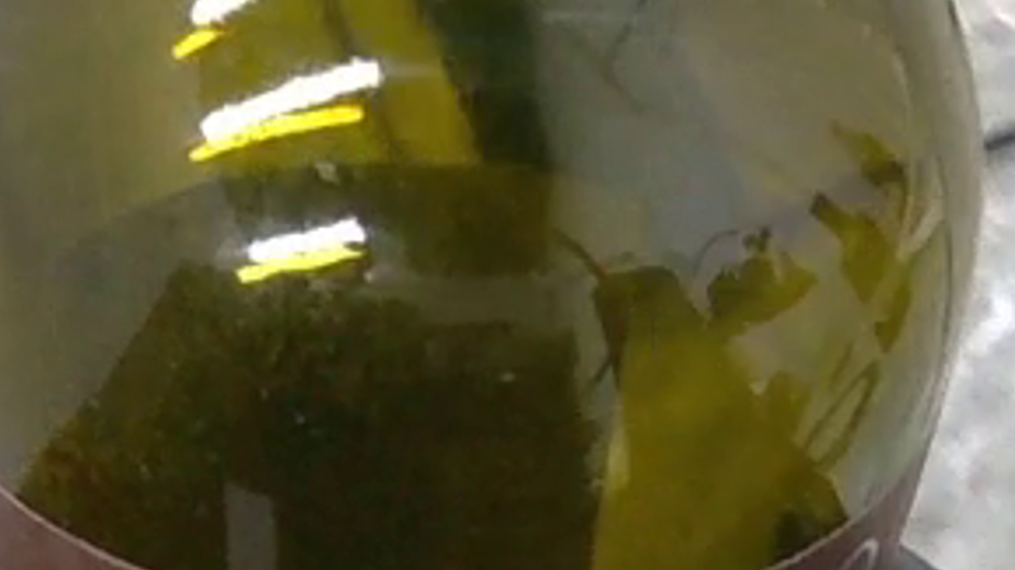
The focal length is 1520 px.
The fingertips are 0.211 m off the table.
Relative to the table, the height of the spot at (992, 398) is 0.000 m.
